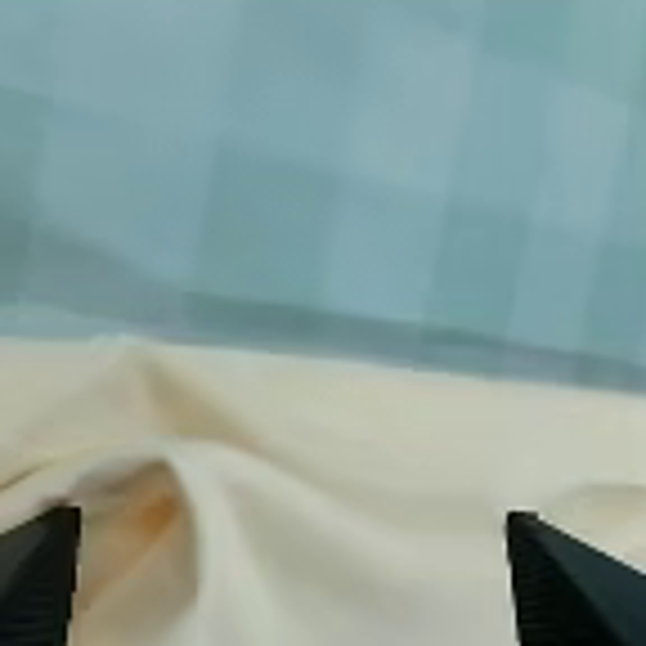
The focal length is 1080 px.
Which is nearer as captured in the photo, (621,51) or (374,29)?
(374,29)

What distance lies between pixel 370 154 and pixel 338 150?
0.01 m

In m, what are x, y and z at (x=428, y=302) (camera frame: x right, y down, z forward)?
(0.028, -0.005, 0.284)

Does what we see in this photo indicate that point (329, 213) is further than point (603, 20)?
No

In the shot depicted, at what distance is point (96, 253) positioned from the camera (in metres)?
0.21

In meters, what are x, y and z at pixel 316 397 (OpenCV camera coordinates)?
(-0.002, 0.018, 0.262)

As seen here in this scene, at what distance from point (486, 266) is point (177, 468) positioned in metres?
0.11

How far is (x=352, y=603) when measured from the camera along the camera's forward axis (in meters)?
0.28

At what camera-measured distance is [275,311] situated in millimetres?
248

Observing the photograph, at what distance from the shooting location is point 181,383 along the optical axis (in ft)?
0.77

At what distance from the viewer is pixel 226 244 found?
0.23 metres

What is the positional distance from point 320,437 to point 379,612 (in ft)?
0.20

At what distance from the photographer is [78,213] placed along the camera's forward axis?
0.686 ft

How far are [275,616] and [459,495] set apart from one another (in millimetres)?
70

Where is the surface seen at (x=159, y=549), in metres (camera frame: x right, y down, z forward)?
(-0.036, 0.050, 0.237)

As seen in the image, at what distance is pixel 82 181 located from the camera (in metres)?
0.21

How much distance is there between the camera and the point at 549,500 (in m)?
0.34

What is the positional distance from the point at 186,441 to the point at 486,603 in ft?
0.44

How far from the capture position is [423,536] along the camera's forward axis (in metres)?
0.30

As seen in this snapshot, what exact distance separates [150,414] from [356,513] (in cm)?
7.2

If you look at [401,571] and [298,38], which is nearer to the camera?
[298,38]
